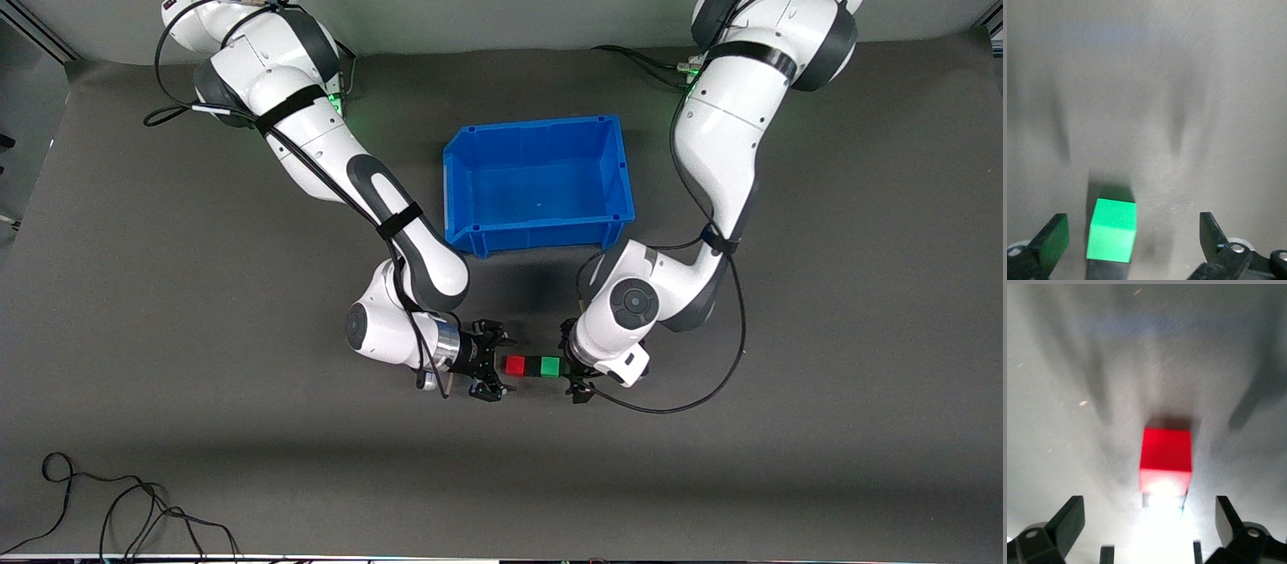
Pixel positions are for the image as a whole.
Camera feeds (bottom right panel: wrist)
Tell which is farther away: the point at 1272,450 or the red cube at 1166,457.
[a] the point at 1272,450
[b] the red cube at 1166,457
[a]
What's the distance to the point at 1140,474 from the camera position?
[a] 641 mm
[b] 1349 mm
[c] 304 mm
[d] 145 mm
[d]
I'd like the distance from the camera to the point at 1181,321.
[a] 184 mm
[b] 325 mm
[c] 104 mm
[d] 574 mm
[c]
The point at 1260,413 further away than the point at 1142,539?
[a] Yes
[b] No
[b]
Tell me the distance from the viewpoint to the point at 1016,503.
[a] 181 mm
[b] 313 mm
[b]
what depth is the point at 1010,385 at
[a] 66 mm
[b] 145 mm
[b]
how far between the point at 1181,321 and the red cube at 1166,457
[a] 41 mm
[b] 115 mm
[c] 58 mm
[d] 81 mm
[d]
